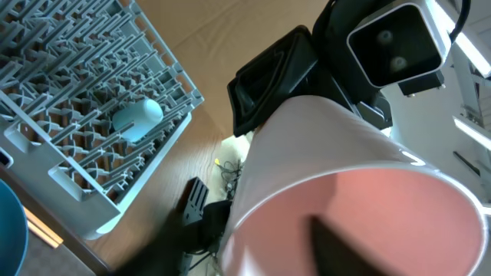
the blue plate at [14, 233] forward separation from the jaw tips along the approach axis = 15 centimetres
the blue plate at [14, 233] sideways distance from gripper = left by 28 centimetres
required vertical gripper shift to the blue plate at [14, 233], wrist frame = down by 16 centimetres
